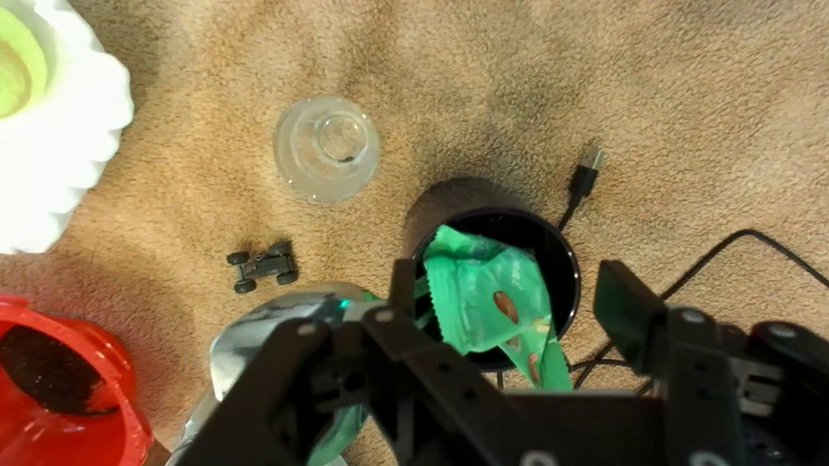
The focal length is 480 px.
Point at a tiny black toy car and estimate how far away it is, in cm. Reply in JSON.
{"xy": [263, 265], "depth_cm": 29.3}
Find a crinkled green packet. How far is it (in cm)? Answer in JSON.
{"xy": [492, 291], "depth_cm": 19.1}
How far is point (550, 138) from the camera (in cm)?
29.0
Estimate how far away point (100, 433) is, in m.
0.317
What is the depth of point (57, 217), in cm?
24.1
